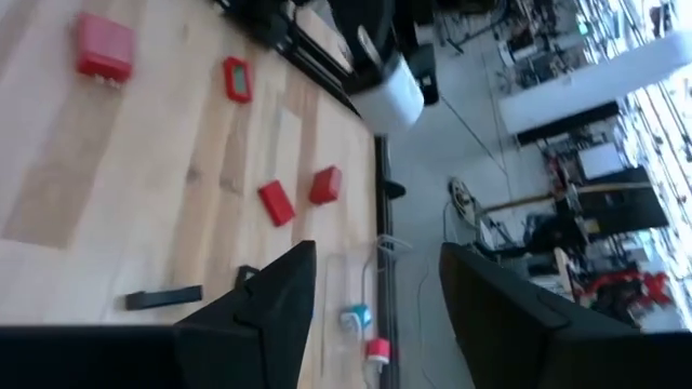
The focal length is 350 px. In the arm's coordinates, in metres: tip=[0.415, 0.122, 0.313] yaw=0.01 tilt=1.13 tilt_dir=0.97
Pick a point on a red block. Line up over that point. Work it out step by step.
Red block: pixel (273, 195)
Spot straight below the gripper: (61, 329)
Offset right in the image ~ 0.188 m
Offset up in the image ~ 0.199 m
Image right, in the arm's axes = (cos(yaw), sin(yaw)) = (cos(0.01), sin(0.01)) = (1.000, 0.010)
Image up, in the arm's axes = (-sin(yaw), cos(yaw)) = (-0.010, 1.000)
Move = offset right * image right + offset up * image up = 0.188 * (1.000, 0.010) + 0.199 * (-0.010, 1.000) = (0.186, 0.201) m
Target = tip + move = (0.415, 0.122) + (0.186, 0.201) = (0.601, 0.323) m
Distance to move = sqrt(0.186**2 + 0.201**2) = 0.274 m
Already lined up (within 0.02 m)? 0.274 >= 0.02, so no
